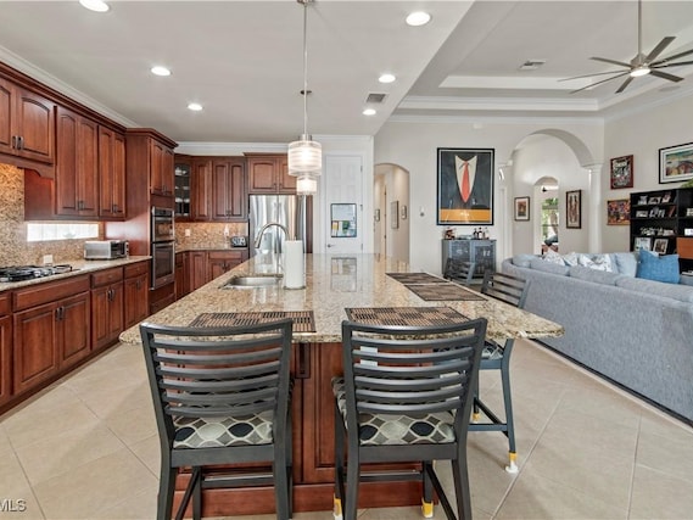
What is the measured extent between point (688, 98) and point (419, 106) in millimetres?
3694

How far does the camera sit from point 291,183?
6.00 m

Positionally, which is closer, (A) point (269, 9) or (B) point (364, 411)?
(B) point (364, 411)

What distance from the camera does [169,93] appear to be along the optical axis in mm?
4011

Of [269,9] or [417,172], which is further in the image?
[417,172]

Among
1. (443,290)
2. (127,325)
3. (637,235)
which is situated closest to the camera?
(443,290)

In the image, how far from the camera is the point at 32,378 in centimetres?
279

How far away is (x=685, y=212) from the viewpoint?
5552 millimetres

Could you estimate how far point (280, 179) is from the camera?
6.00 metres

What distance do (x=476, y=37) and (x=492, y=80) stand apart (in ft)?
6.99

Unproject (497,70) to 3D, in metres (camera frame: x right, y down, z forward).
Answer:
(2.08, -2.63, 5.65)

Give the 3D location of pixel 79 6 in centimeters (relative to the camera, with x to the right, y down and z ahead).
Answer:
(-165, -157, 242)

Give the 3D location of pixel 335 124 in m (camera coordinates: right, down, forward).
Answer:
(-0.16, -1.85, 5.49)

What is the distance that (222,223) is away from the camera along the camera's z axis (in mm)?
6422

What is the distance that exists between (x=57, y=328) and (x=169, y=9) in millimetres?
2488

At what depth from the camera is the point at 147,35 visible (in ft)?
9.23

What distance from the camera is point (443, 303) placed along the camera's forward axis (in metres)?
1.86

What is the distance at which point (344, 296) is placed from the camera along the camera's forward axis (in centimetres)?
204

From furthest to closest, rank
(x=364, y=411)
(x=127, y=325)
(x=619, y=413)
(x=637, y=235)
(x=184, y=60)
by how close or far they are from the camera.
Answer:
(x=637, y=235) → (x=127, y=325) → (x=184, y=60) → (x=619, y=413) → (x=364, y=411)

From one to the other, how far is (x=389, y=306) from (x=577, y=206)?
7.68m

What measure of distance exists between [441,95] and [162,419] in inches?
242

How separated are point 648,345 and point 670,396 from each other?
0.33 m
